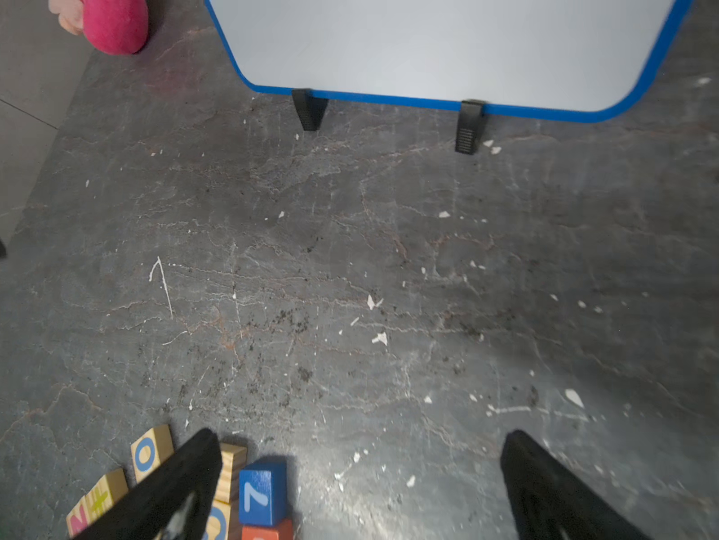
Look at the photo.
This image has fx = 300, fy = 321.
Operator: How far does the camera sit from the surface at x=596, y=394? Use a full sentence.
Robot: Looking through the camera, the surface at x=596, y=394 is about 15.4 cm away.
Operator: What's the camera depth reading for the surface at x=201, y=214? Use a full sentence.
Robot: The distance between the camera and the surface at x=201, y=214 comes out to 30.3 cm.
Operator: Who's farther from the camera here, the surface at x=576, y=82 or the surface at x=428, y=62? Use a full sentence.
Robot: Looking at the surface at x=576, y=82 and the surface at x=428, y=62, the one further back is the surface at x=428, y=62.
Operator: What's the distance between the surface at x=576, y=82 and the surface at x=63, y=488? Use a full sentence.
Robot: The vector from the surface at x=576, y=82 to the surface at x=63, y=488 has a length of 52.1 cm.
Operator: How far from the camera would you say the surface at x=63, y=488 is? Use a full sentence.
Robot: The distance between the camera and the surface at x=63, y=488 comes out to 30.3 cm.
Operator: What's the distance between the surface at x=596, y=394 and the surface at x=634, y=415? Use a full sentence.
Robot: The straight-line distance between the surface at x=596, y=394 and the surface at x=634, y=415 is 1.7 cm.
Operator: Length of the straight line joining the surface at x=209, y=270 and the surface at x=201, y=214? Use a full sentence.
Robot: The distance from the surface at x=209, y=270 to the surface at x=201, y=214 is 5.8 cm.
